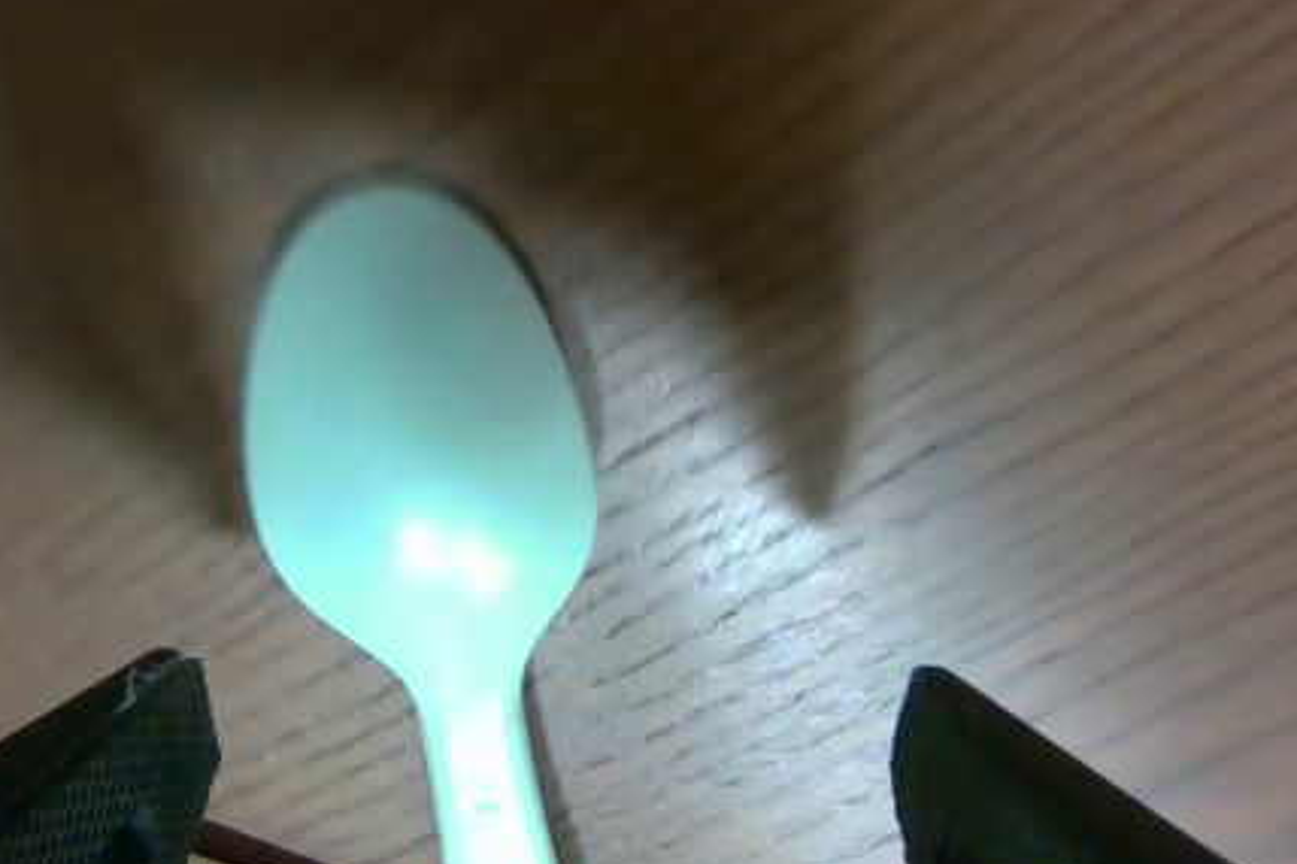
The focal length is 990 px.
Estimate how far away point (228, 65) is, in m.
0.082
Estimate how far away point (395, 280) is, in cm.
8.9
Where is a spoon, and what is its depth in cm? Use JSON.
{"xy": [416, 441], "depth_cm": 9.4}
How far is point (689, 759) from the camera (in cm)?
12.3
